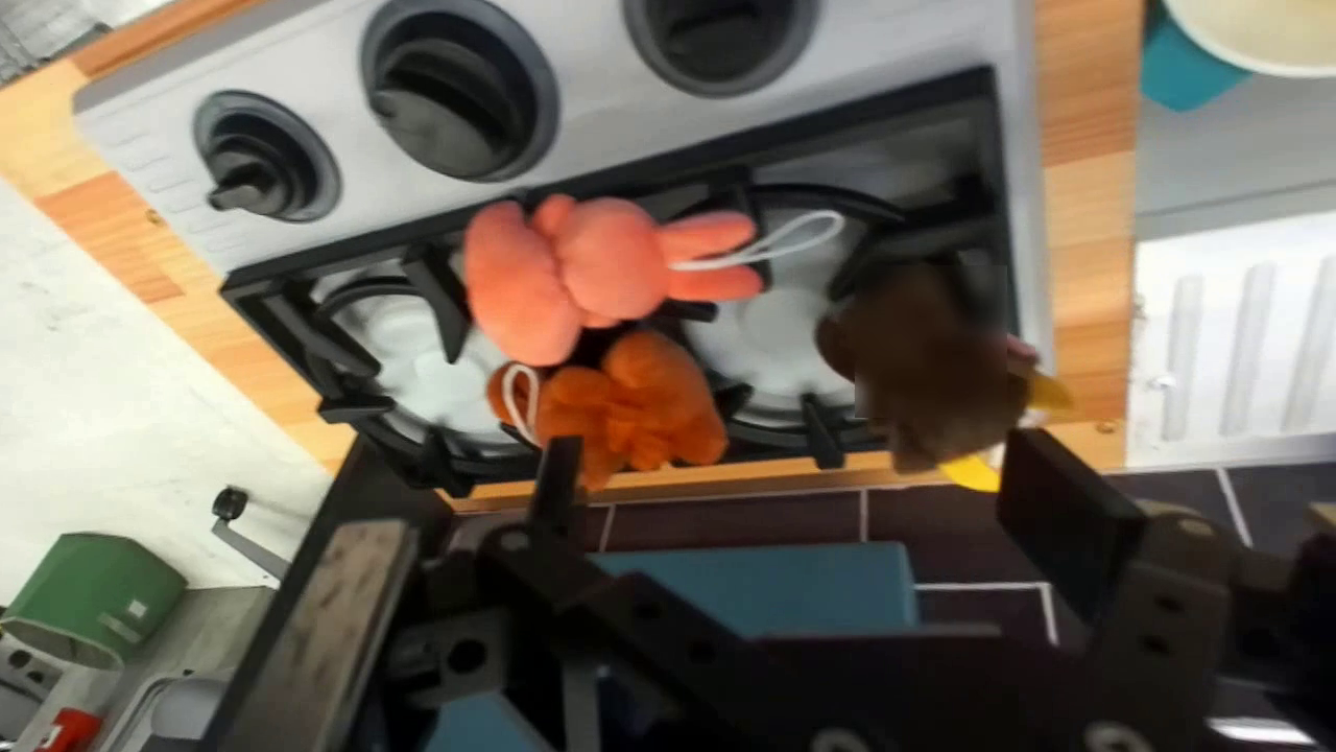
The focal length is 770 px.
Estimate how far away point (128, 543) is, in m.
2.04
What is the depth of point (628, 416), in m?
0.25
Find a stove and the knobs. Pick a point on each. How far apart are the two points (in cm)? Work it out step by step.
Stove: at (589, 104), depth: about 21.5 cm
Knobs: at (450, 98), depth: about 20.4 cm
Offset in the image plane: about 3.6 cm
Depth offset = 21.5 - 20.4 = 1.1 cm
Distance = sqrt(offset in the image plane^2 + depth offset^2) = sqrt(3.6^2 + 1.1^2) = 3.8 cm
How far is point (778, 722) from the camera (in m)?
0.07
